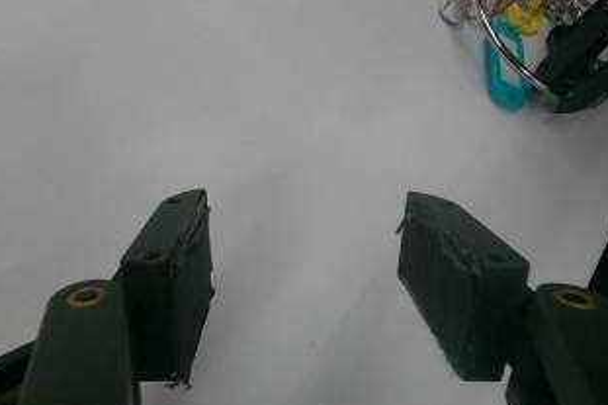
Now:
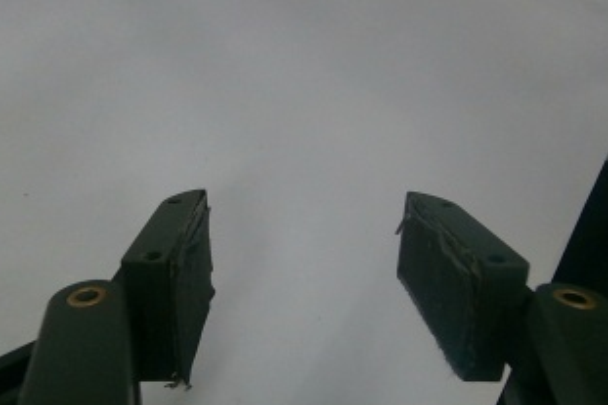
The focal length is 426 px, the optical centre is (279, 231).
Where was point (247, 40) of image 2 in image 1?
[228, 15]
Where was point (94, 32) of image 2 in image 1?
[47, 15]
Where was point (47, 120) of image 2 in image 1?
out of view
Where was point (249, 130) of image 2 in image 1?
[229, 124]
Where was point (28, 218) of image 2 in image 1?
out of view
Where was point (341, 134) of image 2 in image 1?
[338, 123]
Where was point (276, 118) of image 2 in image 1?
[261, 108]
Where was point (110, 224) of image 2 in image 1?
[65, 244]
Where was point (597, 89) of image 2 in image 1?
out of view
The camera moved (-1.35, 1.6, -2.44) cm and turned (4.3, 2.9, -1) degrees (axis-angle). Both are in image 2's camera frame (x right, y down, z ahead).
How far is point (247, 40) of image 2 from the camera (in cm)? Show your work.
In image 1: (228, 15)
Lens distortion: small
Without the rotation = (228, 15) rotated by (-4.3, -2.9, 1) degrees = (212, 51)
Disparity in x = 212 - 247 = -35 px
Pixels from centre = 212 - 279 = -67 px
Depth = (focal length · move right - pixels from centre · move ahead) / disparity = (426 · (-1.35) - (-67) · (-2.44)) / (-35) = (-575.1 - 163.48) / (-35) = -738.58 / (-35) = 21.1 cm
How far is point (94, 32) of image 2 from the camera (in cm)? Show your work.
In image 1: (47, 15)
Lens distortion: small
Without the rotation = (47, 15) rotated by (-4.3, -2.9, 1) degrees = (31, 44)
Disparity in x = 31 - 94 = -63 px
Pixels from centre = 31 - 279 = -248 px
Depth = (focal length · move right - pixels from centre · move ahead) / disparity = (426 · (-1.35) - (-248) · (-2.44)) / (-63) = (-575.1 - 605.12) / (-63) = -1180.22 / (-63) = 18.7 cm
